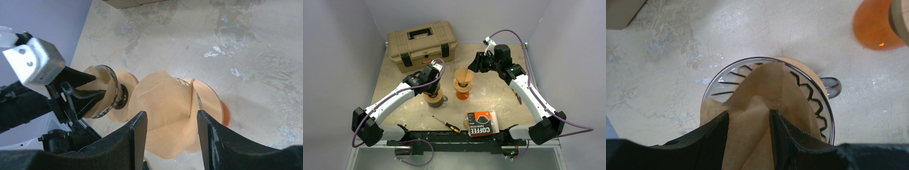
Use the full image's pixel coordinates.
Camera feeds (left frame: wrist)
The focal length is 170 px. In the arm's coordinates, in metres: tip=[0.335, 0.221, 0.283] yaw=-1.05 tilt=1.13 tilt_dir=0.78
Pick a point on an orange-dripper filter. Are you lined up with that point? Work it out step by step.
Orange-dripper filter: at (166, 99)
Going straight down, the gripper lands at: (190, 131)
Error right in the image ≈ -0.030 m
Error up in the image ≈ 0.039 m
Image right, in the arm's axes = (cos(yaw), sin(yaw)) = (cos(-1.05), sin(-1.05)) = (0.498, -0.867)
Image up, in the arm's axes = (-sin(yaw), cos(yaw)) = (0.867, 0.498)
Move = error right · image right + error up · image up = -0.030 · (0.498, -0.867) + 0.039 · (0.867, 0.498) = (0.019, 0.045) m
New position = tip + move = (0.335, 0.221) + (0.019, 0.045) = (0.354, 0.266) m
Distance to move = √(0.019² + 0.045²) = 0.049 m
Lined up (within 0.02 m)? 0.049 ≥ 0.02, so no
